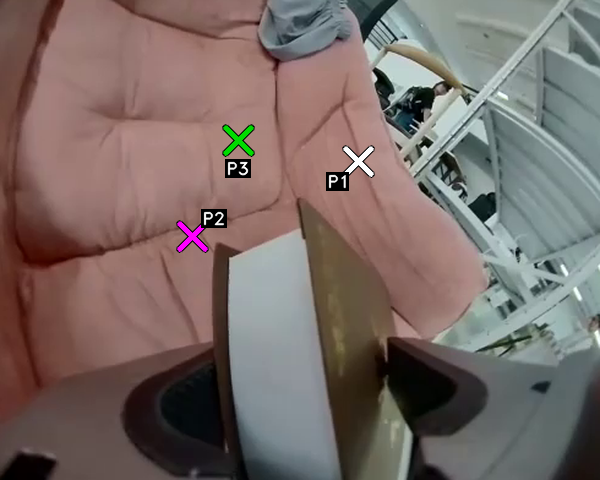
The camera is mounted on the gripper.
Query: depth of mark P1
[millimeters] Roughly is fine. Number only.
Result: 271
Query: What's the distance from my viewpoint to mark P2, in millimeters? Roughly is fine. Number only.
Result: 236
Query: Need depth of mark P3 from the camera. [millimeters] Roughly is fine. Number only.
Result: 254
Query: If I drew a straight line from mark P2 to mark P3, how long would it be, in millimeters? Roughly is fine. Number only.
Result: 155
